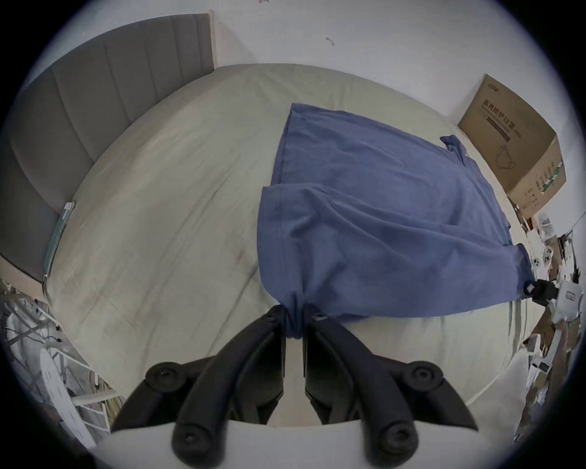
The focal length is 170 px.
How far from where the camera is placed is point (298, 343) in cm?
11.9

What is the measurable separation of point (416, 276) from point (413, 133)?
385 mm

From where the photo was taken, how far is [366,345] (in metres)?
0.121

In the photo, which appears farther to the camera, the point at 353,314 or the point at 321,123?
the point at 321,123

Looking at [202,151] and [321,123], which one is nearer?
[202,151]

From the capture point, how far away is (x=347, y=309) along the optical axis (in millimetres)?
131

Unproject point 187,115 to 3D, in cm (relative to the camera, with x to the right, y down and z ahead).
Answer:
(-22.6, -25.6, 26.8)

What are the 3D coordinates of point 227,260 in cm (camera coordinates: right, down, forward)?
(-5.8, 2.2, 14.5)

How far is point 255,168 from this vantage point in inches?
7.81

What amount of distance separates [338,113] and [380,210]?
246 millimetres

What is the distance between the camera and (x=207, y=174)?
0.623ft

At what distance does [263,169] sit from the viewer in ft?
0.649

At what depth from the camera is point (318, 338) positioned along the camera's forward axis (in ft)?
0.236

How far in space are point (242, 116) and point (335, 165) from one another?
0.662 ft

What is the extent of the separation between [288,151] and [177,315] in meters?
0.226

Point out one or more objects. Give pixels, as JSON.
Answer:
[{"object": "grey headboard", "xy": [79, 132]}]

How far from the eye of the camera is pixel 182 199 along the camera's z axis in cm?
17.1
